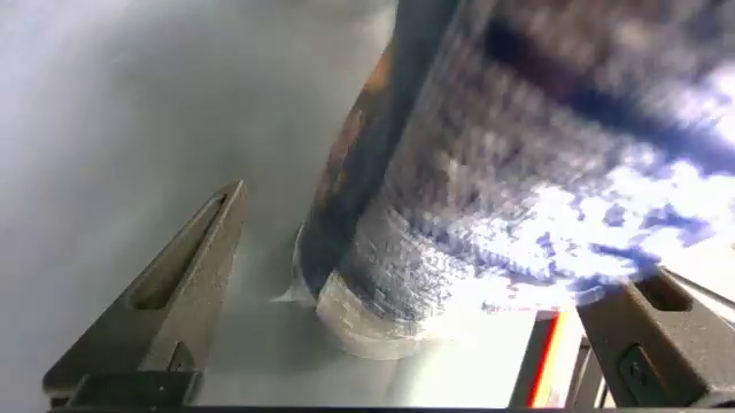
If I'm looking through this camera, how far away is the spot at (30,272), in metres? 0.148
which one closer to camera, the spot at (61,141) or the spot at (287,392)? spot at (287,392)
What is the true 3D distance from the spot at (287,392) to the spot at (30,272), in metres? 0.112
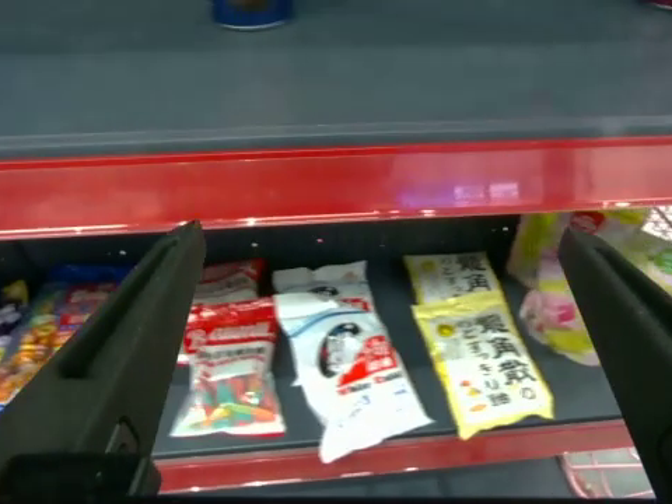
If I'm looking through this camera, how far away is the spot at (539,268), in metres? 0.581
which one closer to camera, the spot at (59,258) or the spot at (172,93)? spot at (172,93)
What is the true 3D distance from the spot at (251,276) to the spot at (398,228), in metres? 0.223
